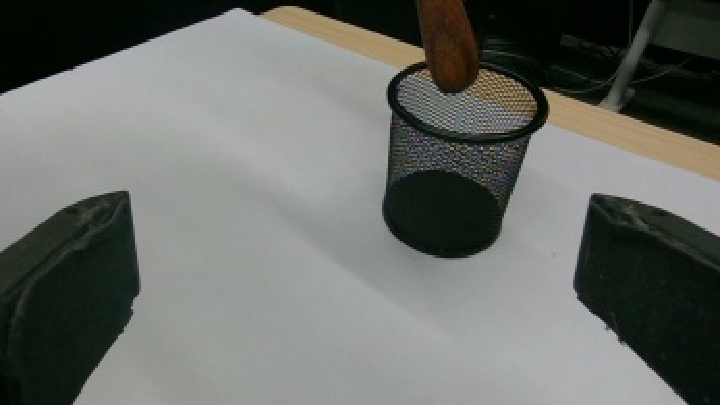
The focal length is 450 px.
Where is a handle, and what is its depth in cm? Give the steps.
Location: (445, 28)
Opposite edges: (420, 14), (461, 2)
Span in the image = √((461 − 420)² + (14 − 2)²) = 43 px
Physical span ≈ 2.3 cm
Distance from the camera = focal length × physical span ÷ span in the image = 450 × 2.3 ÷ 43 = 24.1 cm
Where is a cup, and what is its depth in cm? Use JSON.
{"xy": [459, 117], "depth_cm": 30.6}
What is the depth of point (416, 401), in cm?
22.6
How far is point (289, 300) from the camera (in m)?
0.27
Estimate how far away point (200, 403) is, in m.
0.23
